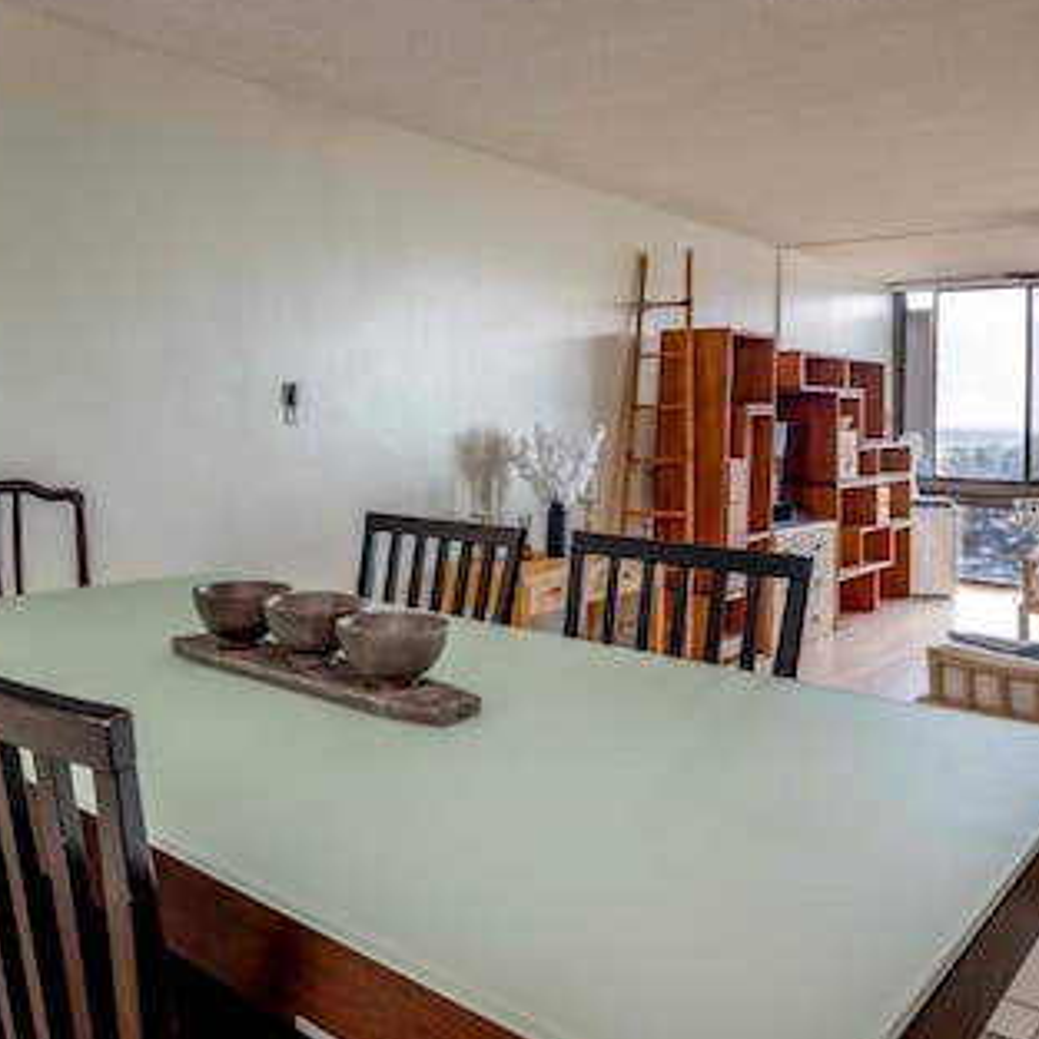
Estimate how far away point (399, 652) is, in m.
1.401
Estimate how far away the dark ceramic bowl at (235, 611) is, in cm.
164.6
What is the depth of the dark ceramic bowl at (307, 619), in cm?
154.4
